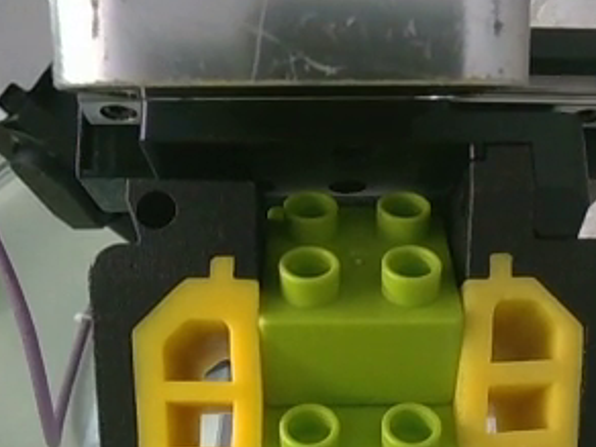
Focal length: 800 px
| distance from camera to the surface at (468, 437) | 12.3 centimetres |
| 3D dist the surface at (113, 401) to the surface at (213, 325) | 1.9 centimetres |
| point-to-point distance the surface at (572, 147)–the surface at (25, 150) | 33.2 centimetres |
